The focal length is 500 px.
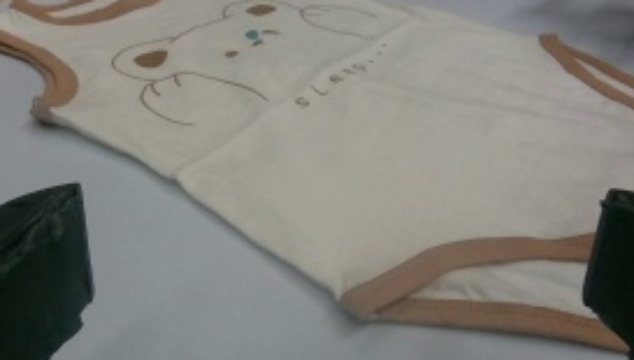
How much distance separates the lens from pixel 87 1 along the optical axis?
38.3 centimetres

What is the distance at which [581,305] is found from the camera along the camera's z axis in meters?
0.173

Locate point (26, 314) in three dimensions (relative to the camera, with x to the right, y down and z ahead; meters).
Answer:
(-0.041, 0.019, 0.067)

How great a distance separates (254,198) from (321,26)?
0.195 meters

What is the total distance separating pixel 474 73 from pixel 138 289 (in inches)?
9.28

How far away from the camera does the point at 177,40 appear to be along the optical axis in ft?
1.086

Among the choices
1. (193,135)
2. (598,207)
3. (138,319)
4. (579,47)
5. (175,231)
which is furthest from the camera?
(579,47)

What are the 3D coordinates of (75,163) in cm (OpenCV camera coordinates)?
(-11.0, -0.7, 22.2)

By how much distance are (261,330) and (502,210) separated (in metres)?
0.113

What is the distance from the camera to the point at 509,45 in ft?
1.146

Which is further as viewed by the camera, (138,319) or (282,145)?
(282,145)

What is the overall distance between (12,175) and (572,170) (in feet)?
0.827

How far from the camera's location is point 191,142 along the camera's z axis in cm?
23.8

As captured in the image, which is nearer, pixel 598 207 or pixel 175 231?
pixel 175 231

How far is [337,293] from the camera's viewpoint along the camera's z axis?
6.69 inches

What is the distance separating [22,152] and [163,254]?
10.2cm

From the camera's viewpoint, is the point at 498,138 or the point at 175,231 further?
the point at 498,138

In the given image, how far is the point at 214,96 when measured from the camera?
0.899 feet

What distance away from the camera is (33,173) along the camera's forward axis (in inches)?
8.47

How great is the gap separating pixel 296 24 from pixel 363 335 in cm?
25.9

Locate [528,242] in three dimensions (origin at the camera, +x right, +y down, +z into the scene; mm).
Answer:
(80, 24, 195)

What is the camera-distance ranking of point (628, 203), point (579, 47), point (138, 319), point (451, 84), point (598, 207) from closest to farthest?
point (628, 203) → point (138, 319) → point (598, 207) → point (451, 84) → point (579, 47)

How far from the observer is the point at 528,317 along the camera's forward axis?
0.166 metres
